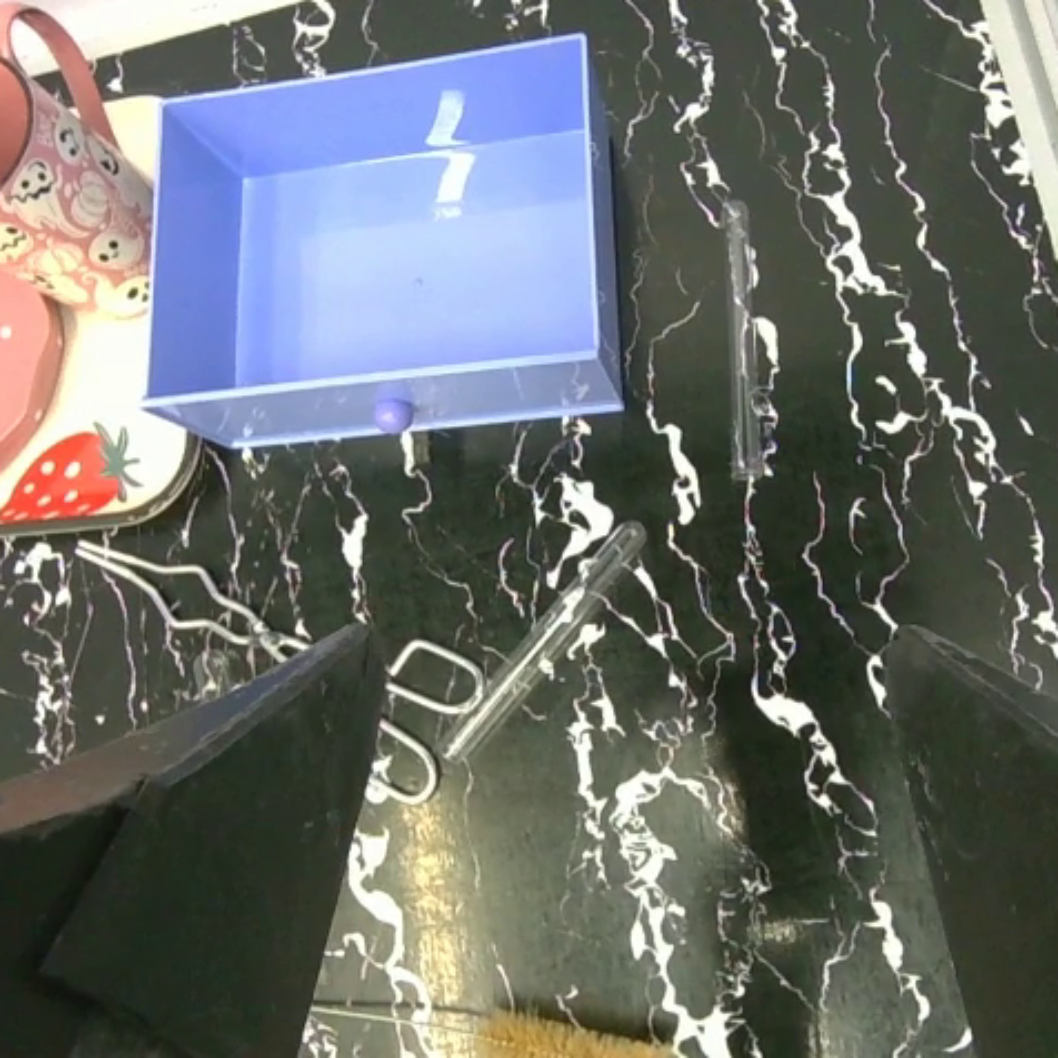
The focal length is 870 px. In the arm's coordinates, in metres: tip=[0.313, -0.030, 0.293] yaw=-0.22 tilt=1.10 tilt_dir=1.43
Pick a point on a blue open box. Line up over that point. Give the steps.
Blue open box: at (390, 236)
Spot straight below the gripper: (726, 702)
Gap right in the picture ≈ -0.180 m
Gap up in the picture ≈ 0.256 m
Picture right, in the arm's axes = (cos(yaw), sin(yaw)) = (cos(-0.22), sin(-0.22)) = (0.976, -0.218)
Picture up, in the arm's axes = (-sin(yaw), cos(yaw)) = (0.218, 0.976)
Move = gap right × picture right + gap up × picture up = -0.180 × (0.976, -0.218) + 0.256 × (0.218, 0.976) = (-0.120, 0.289) m
Goal = tip + move = (0.313, -0.030) + (-0.120, 0.289) = (0.193, 0.259) m
Distance to move = √((-0.120)² + 0.289²) = 0.313 m
Lined up already (within 0.02 m)? 0.313 ≥ 0.02, so no
